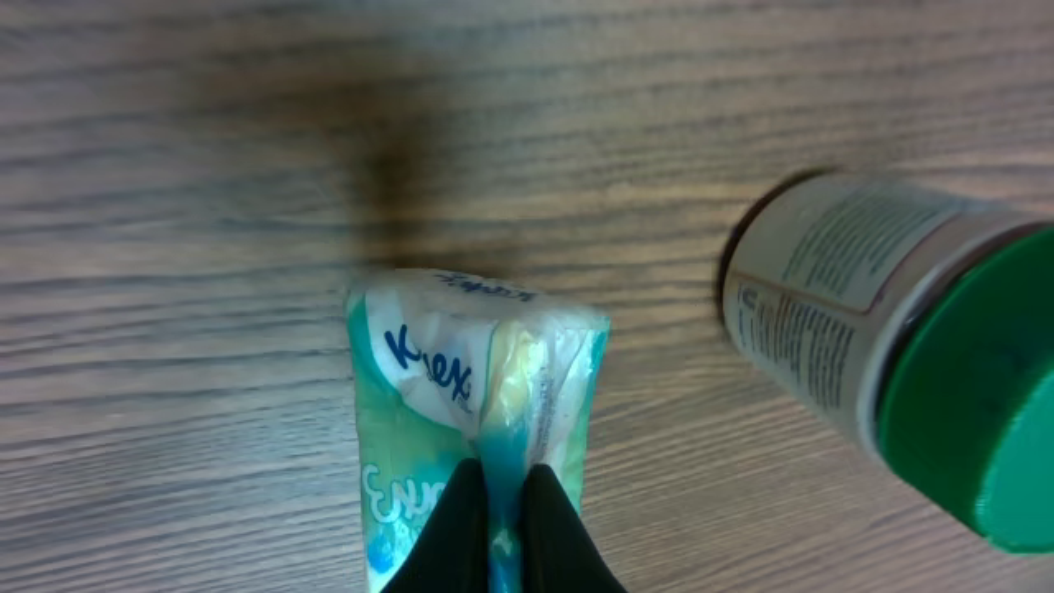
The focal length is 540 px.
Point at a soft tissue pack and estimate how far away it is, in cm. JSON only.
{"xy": [478, 351], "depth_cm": 8.9}
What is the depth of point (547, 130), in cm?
13.5
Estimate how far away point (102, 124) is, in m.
0.110
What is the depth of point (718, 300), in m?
0.171
